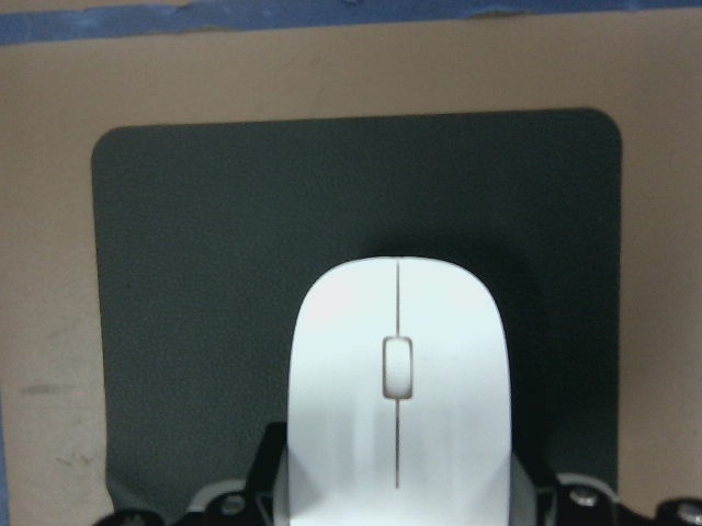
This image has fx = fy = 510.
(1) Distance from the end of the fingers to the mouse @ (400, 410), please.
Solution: Approx. 3.1 cm.
